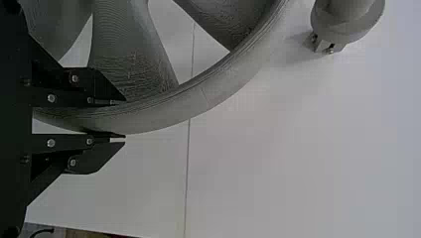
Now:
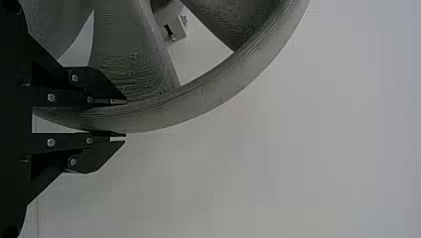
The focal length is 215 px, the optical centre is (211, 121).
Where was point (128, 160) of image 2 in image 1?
[269, 167]
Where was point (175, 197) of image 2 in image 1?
[307, 208]
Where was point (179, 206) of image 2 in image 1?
[310, 216]
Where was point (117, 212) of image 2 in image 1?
[253, 208]
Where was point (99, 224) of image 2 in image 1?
[235, 214]
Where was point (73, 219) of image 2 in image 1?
[213, 205]
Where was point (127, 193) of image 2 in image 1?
[264, 195]
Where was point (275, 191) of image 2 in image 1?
[404, 226]
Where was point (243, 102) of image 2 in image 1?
[385, 141]
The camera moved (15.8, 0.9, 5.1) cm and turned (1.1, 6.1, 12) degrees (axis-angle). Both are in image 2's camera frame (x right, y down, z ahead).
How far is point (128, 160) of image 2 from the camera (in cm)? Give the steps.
In image 1: (269, 167)
Lens distortion: small
With the camera's turn undone = (269, 167) rotated by (-1.1, -6.1, -12) degrees = (254, 160)
Disparity in x = 254 − 128 = 126 px
Pixels from centre = 254 − 211 = 43 px
Depth = (focal length × move right − pixels from centre × move ahead) ÷ disparity = (215 × 15.8 − 43 × 5.1) ÷ 126 = (3397 − 219.3) ÷ 126 = 3177.7 ÷ 126 = 25.2 cm
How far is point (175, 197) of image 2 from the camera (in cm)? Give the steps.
In image 1: (307, 208)
Lens distortion: small
With the camera's turn undone = (307, 208) rotated by (-1.1, -6.1, -12) degrees = (297, 190)
Disparity in x = 297 − 175 = 122 px
Pixels from centre = 297 − 211 = 86 px
Depth = (focal length × move right − pixels from centre × move ahead) ÷ disparity = (215 × 15.8 − 86 × 5.1) ÷ 122 = (3397 − 438.6) ÷ 122 = 2958.4 ÷ 122 = 24.2 cm
